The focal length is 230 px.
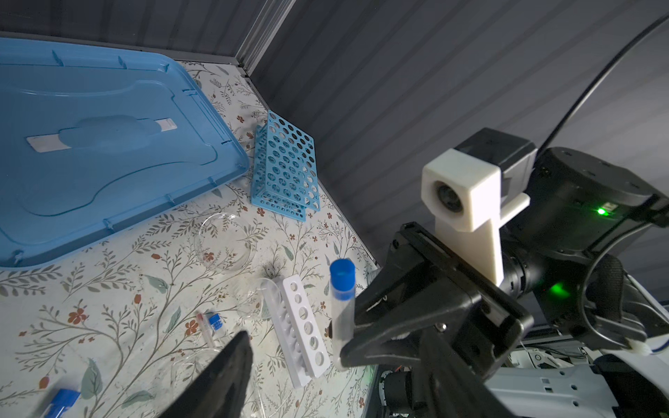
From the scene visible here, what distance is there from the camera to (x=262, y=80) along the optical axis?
66.8cm

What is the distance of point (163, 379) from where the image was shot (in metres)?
0.260

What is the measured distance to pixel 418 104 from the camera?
53.0cm

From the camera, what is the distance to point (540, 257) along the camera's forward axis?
19.7cm

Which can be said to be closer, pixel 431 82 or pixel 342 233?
pixel 431 82

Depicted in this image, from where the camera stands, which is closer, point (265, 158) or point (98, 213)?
point (98, 213)

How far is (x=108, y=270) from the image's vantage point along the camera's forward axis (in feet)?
0.872

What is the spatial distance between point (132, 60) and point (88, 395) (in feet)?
1.414

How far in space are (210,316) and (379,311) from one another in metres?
0.256

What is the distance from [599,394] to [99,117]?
0.749 meters

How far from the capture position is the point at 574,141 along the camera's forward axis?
1.469ft

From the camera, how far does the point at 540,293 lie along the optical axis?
213mm

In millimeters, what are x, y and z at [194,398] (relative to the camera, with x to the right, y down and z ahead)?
(-37, 47, 62)

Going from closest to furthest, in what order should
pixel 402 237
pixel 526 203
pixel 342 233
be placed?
pixel 526 203
pixel 402 237
pixel 342 233

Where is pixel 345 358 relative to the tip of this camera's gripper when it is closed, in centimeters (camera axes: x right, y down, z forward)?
(0.7, 2.8, 3.9)

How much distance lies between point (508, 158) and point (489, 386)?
1.347ft

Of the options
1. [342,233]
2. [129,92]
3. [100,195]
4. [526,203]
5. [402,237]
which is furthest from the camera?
[342,233]

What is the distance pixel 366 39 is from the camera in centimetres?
52.2

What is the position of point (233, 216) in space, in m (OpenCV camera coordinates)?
(-0.175, 0.013, 0.407)

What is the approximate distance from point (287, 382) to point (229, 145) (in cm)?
39.8

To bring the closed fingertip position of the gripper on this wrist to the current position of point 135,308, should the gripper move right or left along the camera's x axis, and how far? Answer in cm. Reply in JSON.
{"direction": "left", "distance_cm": 22.8}

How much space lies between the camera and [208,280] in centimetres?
33.6

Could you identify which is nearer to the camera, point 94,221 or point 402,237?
point 402,237

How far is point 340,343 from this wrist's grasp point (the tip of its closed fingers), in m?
0.054

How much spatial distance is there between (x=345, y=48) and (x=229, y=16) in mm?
263

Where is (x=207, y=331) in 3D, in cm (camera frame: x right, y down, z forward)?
(-16.6, 14.8, 30.4)

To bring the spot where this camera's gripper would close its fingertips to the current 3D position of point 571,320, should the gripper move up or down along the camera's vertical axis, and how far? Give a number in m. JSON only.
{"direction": "down", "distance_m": 0.033}
